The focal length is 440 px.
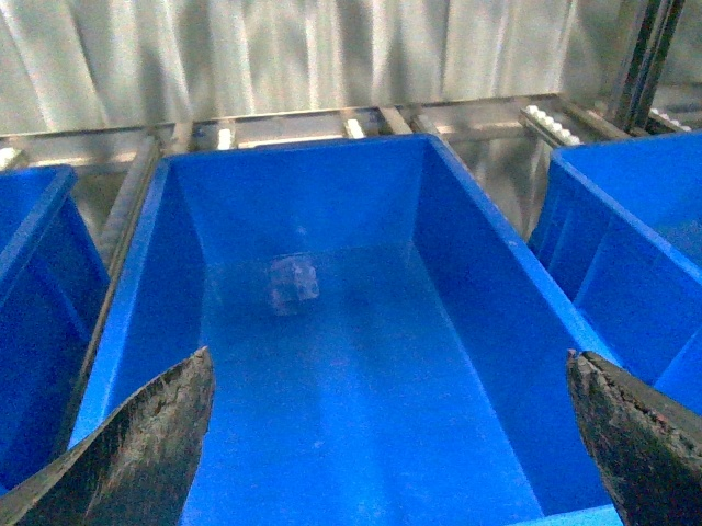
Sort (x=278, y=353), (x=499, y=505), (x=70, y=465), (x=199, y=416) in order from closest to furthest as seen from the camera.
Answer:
(x=70, y=465), (x=199, y=416), (x=499, y=505), (x=278, y=353)

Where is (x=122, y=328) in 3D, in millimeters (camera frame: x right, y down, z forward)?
(-179, 47, 340)

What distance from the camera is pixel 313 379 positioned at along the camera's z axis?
50.0cm

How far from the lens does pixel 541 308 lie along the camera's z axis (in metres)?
0.36

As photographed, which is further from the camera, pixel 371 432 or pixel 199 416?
pixel 371 432

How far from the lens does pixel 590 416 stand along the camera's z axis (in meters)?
0.09

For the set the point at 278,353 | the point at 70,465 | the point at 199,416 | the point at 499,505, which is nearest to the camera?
the point at 70,465

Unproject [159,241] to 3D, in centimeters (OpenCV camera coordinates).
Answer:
(-20.6, -2.9, 46.7)

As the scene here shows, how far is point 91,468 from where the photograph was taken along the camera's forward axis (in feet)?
0.22

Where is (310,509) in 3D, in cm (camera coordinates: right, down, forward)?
(-3.6, 21.6, 38.9)

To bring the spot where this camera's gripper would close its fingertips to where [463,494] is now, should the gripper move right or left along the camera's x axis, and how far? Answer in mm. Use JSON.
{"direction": "right", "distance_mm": 94}

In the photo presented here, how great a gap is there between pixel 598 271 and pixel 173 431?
0.52 meters

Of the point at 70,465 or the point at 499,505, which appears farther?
the point at 499,505

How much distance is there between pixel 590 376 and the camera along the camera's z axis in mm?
90

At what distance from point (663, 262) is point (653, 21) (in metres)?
0.75

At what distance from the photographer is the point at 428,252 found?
641 mm

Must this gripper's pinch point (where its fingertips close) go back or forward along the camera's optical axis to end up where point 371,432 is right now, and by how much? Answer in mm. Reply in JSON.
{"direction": "forward", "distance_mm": 348}

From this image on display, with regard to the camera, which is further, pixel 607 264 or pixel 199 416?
pixel 607 264

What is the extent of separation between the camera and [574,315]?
34.0cm

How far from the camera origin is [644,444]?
0.08 meters

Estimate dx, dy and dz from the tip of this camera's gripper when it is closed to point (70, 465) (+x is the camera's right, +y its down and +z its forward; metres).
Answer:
(-0.052, 0.008, -0.033)

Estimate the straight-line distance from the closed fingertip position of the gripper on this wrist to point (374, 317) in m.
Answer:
0.48

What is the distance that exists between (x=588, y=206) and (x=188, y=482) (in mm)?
524

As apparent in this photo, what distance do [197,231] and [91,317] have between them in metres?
0.18

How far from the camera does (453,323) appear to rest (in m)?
0.56

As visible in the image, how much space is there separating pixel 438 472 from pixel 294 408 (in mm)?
162

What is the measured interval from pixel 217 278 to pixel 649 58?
96.8cm
